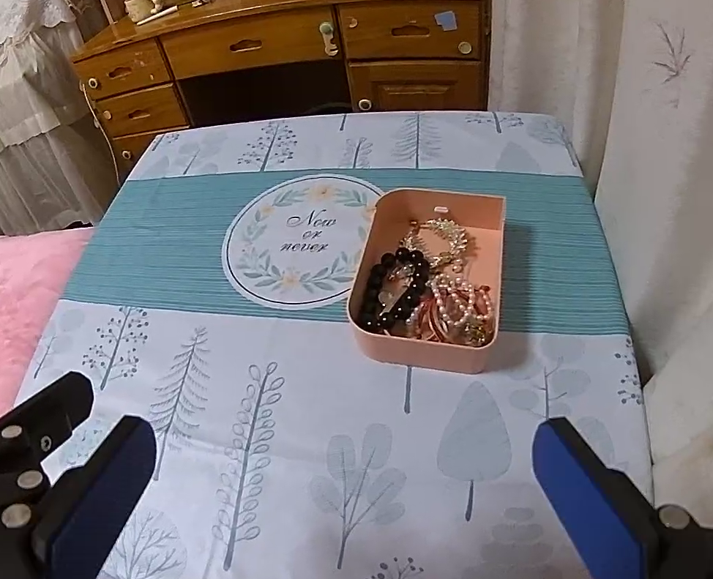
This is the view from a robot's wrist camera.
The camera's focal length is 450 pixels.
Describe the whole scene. A table is covered with a white cloth printed with grey trees and a teal band across it. An open pink container holding beaded jewelry sits on the cloth, and a wooden desk with drawers stands behind the table. Dark gripper fingers reach in from the lower left and right edges.
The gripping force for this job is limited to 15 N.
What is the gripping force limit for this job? The gripping force limit is 15 N.
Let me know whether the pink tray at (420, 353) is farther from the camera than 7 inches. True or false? True.
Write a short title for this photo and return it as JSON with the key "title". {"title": "Jewelry in a Pink Container on a Tree-Print Tablecloth"}
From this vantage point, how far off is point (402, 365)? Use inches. About 15.5 inches from the camera.
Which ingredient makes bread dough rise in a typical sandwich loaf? Yeast
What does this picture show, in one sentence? It shows a robot gripper facing a table with a tree-patterned cloth and an open pink container of beaded jewelry on it.
